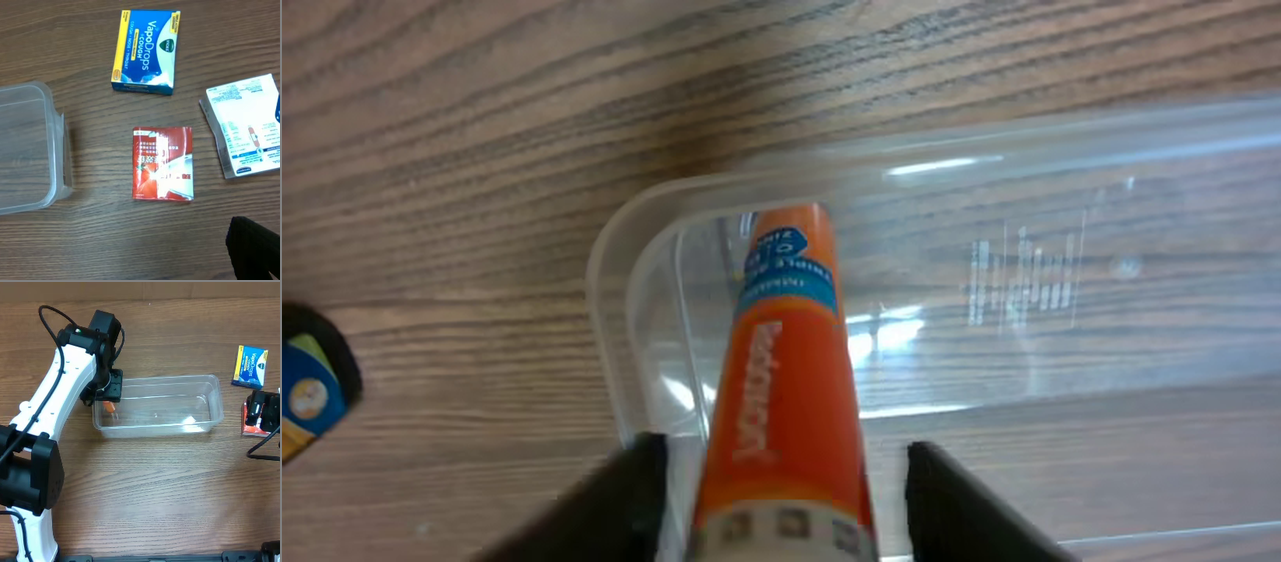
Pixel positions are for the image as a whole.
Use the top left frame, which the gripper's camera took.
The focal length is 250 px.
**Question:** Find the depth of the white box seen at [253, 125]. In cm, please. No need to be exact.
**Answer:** approx. 28 cm

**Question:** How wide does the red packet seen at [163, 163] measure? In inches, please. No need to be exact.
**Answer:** approx. 3 in

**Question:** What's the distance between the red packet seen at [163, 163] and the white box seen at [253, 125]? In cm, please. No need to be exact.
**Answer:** approx. 11 cm

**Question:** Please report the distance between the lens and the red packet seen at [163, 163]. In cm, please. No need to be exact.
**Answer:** approx. 30 cm

